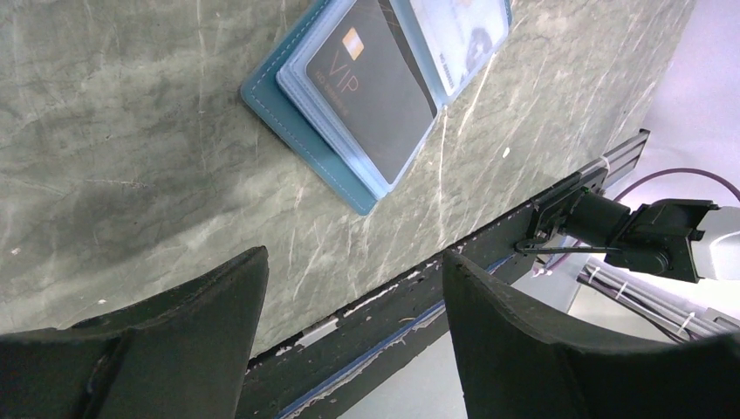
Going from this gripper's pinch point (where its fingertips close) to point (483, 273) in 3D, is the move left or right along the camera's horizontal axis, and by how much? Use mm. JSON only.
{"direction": "right", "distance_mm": 40}

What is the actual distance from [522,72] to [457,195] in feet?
0.343

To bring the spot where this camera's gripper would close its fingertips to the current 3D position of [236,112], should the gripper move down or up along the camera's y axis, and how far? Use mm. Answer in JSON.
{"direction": "up", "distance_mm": 57}

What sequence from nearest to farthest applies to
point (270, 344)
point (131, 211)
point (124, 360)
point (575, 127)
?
point (124, 360), point (131, 211), point (270, 344), point (575, 127)

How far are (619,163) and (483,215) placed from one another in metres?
0.388

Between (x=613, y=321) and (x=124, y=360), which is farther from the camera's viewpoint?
(x=613, y=321)

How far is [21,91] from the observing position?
10.7cm

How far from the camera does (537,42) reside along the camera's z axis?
27.9 cm

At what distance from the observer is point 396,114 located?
191mm

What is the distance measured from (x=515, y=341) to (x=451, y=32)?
168mm

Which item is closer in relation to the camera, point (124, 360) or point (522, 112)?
point (124, 360)

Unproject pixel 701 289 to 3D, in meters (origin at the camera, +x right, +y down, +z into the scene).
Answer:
(0.601, 0.140, 0.673)

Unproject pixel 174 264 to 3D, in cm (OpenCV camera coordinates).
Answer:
(-8.4, 2.3, 16.3)

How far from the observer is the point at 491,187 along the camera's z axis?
1.087 ft

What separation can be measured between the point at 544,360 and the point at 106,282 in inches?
6.16

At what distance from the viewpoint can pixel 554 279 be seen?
2.100 feet

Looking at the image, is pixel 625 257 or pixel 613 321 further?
pixel 613 321

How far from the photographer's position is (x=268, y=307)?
212mm

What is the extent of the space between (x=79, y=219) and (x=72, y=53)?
5.5cm

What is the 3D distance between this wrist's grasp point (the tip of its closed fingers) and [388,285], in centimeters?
14.7

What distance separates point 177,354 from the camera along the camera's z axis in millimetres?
79

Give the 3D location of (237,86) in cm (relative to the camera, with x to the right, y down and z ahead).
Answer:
(-5.1, -4.9, 14.7)

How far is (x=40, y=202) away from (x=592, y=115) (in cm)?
48.4

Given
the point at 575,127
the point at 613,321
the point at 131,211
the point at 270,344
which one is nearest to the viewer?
the point at 131,211

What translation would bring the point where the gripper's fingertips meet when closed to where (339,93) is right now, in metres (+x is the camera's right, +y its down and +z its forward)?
(-0.006, -0.068, 0.011)

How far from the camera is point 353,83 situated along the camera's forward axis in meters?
0.164

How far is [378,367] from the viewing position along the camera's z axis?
328 mm
